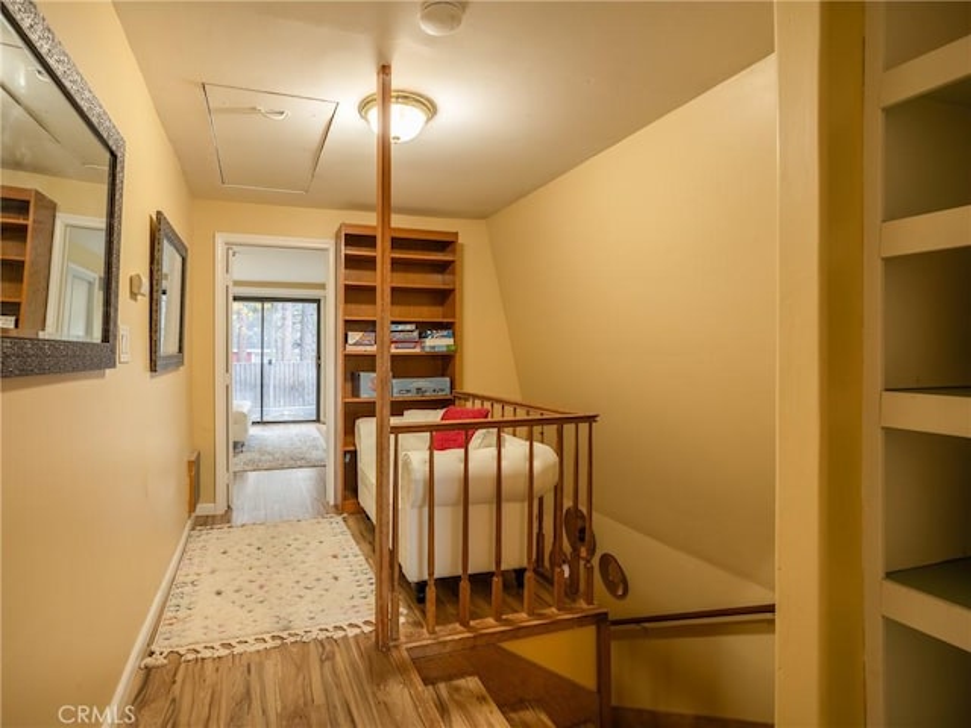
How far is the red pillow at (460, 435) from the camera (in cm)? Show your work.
Opposite edges: (472, 407), (439, 451)
True size ~ 34.6 cm
Size in the image = sqrt((472 - 439)**2 + (451 - 407)**2) = 55 px
Focal length ~ 540 px
Depth = focal length * true size / size in the image = 540 * 34.6 / 55 = 339.7 cm
